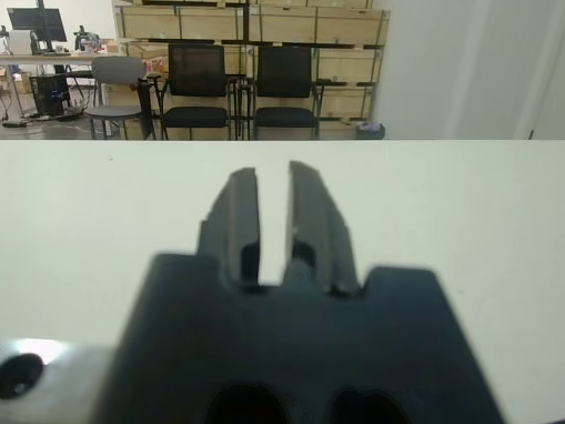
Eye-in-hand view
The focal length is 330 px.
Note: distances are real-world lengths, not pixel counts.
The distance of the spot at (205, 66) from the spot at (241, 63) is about thirty-one centimetres.
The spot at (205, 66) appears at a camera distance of two hundred sixteen centimetres.
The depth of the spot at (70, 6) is two hundred ninety-eight centimetres.
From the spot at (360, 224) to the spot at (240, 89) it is two hundred fourteen centimetres.
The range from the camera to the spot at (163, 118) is two hundred thirteen centimetres.
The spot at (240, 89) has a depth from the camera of two hundred twenty-seven centimetres.
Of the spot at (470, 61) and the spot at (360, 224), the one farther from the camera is the spot at (470, 61).
